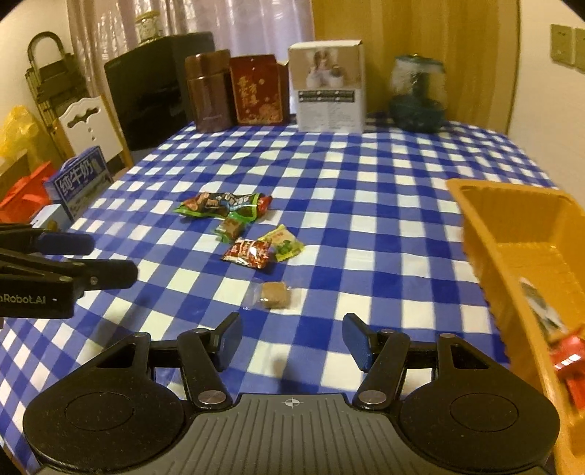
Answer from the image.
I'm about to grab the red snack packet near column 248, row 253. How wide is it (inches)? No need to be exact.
Probably around 1 in.
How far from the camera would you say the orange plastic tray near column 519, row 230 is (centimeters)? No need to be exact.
Estimated at 23 cm.
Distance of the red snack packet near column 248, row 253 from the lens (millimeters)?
257 mm.
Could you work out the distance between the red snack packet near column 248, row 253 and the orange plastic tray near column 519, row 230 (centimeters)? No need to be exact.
Somewhere around 30 cm.
